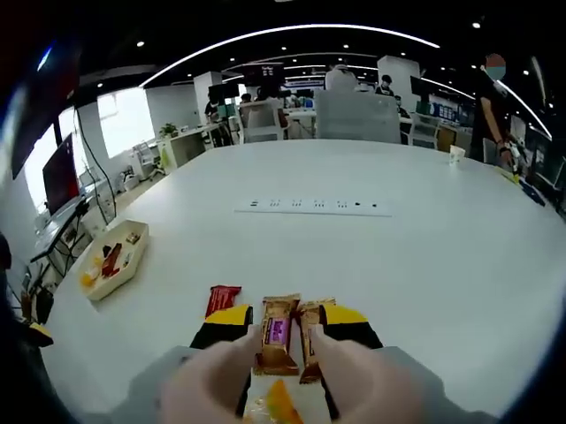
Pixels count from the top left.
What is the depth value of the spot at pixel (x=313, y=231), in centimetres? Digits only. 28.0
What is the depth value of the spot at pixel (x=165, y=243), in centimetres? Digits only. 28.9
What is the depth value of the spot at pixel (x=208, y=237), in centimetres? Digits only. 29.4
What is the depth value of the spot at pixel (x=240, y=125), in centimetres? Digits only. 186.0
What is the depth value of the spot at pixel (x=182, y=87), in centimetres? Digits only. 430.0
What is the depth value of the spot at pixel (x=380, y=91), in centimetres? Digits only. 274.0
